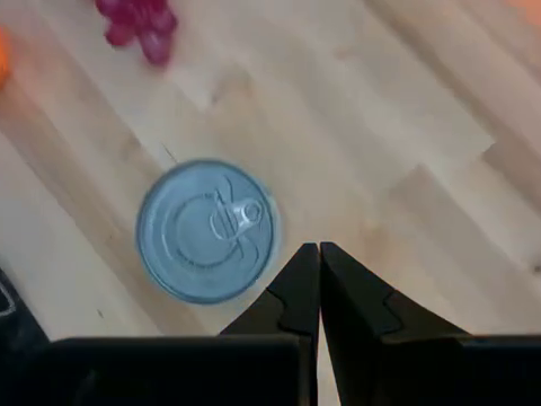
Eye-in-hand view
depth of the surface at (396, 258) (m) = 0.227
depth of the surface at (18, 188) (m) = 0.280
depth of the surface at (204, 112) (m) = 0.255
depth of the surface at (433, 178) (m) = 0.225
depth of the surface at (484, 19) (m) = 0.223
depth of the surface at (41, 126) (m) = 0.279
